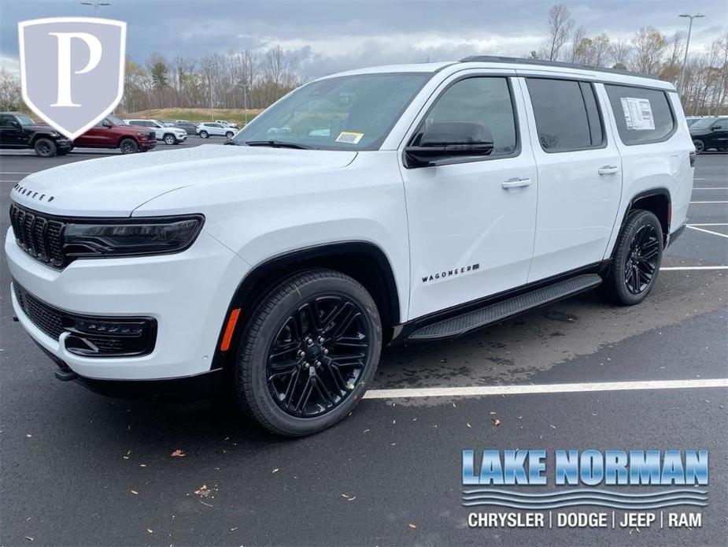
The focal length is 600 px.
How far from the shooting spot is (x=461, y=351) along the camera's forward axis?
14.5ft

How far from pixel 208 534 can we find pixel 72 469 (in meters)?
0.89

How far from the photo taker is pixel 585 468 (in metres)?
2.94

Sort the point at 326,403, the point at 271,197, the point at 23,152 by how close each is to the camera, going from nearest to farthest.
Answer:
the point at 271,197
the point at 326,403
the point at 23,152

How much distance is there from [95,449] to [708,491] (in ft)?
9.82

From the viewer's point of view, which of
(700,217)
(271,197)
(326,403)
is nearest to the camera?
(271,197)

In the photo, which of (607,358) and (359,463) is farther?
(607,358)

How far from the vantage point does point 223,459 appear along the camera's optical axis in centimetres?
301

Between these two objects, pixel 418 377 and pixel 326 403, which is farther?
pixel 418 377

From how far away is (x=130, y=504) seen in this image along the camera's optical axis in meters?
2.65

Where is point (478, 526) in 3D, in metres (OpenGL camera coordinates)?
(0.49, -1.08, -2.55)

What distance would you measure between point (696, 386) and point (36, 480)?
3.82 metres

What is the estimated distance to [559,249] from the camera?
14.3 ft

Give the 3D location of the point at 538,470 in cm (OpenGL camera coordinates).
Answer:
(86, -96, -293)

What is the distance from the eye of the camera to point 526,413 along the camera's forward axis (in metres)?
3.47

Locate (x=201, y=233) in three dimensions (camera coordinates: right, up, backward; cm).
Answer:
(-69, 17, -254)

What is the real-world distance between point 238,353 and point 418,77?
2.03 metres

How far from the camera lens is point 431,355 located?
435 cm

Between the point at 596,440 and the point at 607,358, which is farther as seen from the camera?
the point at 607,358

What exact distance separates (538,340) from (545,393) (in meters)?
0.99

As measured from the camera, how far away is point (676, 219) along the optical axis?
5.71 m

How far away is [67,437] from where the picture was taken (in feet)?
10.4

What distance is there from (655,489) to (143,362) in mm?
2410
